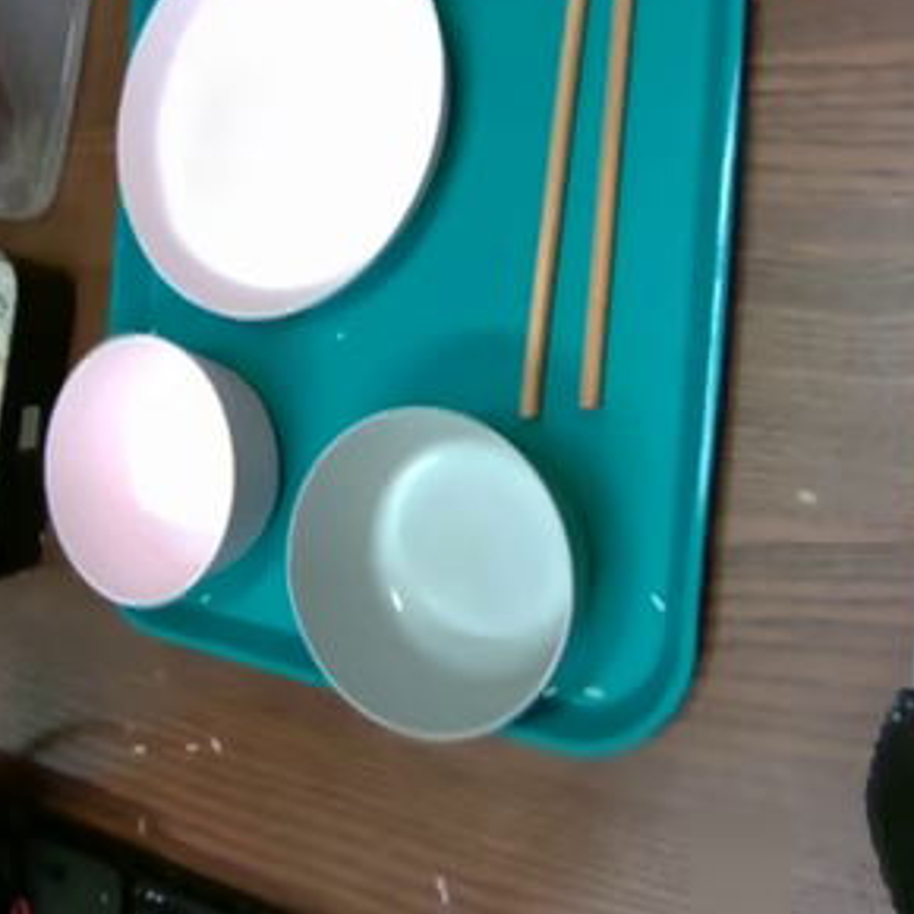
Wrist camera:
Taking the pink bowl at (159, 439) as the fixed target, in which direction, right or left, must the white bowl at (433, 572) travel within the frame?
left
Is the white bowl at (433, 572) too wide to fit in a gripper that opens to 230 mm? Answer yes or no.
no
